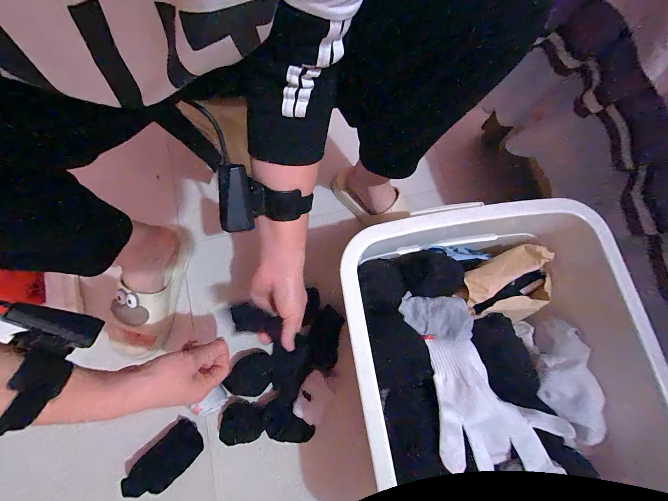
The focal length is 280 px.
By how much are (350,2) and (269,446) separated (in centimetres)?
64.4

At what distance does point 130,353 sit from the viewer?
49.7cm

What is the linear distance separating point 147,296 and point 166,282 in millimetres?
45

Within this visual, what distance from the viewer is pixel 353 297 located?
0.307 meters

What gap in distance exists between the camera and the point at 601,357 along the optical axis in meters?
0.354

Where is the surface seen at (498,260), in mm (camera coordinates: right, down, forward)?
(225, 13, 385)

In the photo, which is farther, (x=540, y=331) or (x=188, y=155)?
(x=188, y=155)

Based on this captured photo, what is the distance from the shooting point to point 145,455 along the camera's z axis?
470 millimetres

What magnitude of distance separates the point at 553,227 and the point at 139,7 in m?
0.483

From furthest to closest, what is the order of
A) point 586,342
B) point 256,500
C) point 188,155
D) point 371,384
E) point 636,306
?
point 188,155 > point 256,500 > point 586,342 > point 636,306 > point 371,384

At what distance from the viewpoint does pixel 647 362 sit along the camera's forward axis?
1.032 ft

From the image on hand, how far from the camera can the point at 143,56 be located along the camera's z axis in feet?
0.599

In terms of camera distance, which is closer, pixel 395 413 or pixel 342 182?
pixel 395 413

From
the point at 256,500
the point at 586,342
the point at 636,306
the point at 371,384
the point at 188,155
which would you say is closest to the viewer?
the point at 371,384

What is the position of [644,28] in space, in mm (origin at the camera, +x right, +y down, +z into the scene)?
(346, -248, 314)

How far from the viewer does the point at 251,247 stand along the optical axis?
0.579 m

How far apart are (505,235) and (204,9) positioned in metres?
0.427

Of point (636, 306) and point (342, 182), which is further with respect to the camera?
point (342, 182)

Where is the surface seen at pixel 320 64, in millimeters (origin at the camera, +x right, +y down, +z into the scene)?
(-10, -148, 224)

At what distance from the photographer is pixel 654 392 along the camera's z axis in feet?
1.035

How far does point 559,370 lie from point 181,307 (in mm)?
608

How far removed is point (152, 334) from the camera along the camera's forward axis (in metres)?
0.516

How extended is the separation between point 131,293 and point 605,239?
67.9cm
